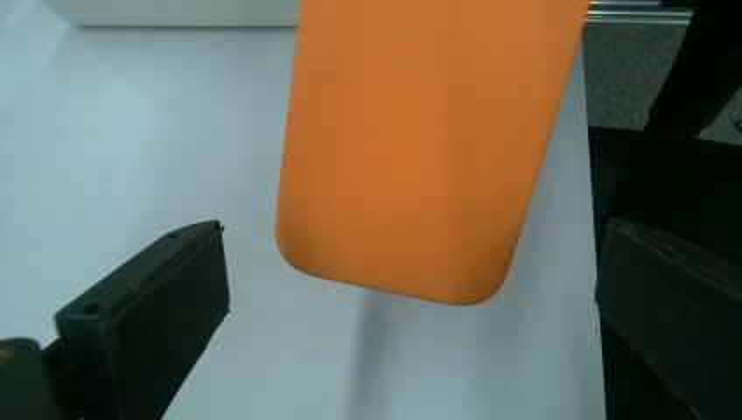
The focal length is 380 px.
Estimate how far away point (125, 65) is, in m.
0.28
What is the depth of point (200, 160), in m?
0.23
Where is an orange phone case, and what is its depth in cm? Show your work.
Pixel: (429, 83)
Edges: (288, 125), (542, 155)
Apparent size = sqrt((542 - 288)^2 + (155 - 125)^2) = 256 px
Physical size ≈ 7.3 cm
Depth = focal length * physical size / apparent size = 380 * 7.3 / 256 = 10.8 cm
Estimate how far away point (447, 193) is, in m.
0.11
